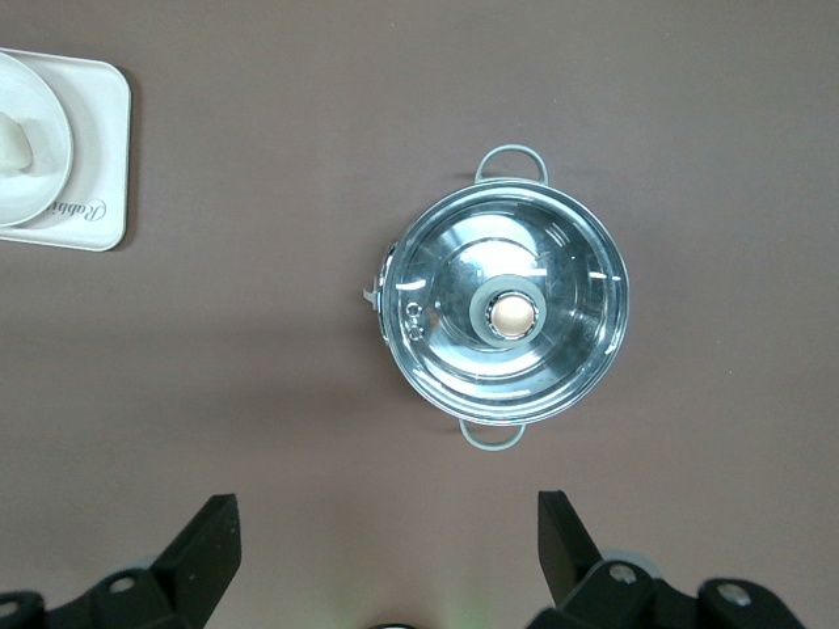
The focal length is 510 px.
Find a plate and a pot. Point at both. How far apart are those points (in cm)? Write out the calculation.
Plate: pixel (30, 104), depth ≈ 59.4 cm
Pot: pixel (500, 295), depth ≈ 45.2 cm
Gap in the image plane ≈ 58.1 cm
Depth gap = 59.4 - 45.2 = 14.2 cm
Total distance = √(gap in the image plane² + depth gap²) = √(58.1² + 14.2²) = 59.8 cm
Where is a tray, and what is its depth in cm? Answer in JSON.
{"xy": [85, 219], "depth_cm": 61.3}
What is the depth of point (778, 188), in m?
0.59
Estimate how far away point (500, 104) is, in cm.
58.9
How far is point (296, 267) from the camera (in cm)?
62.3
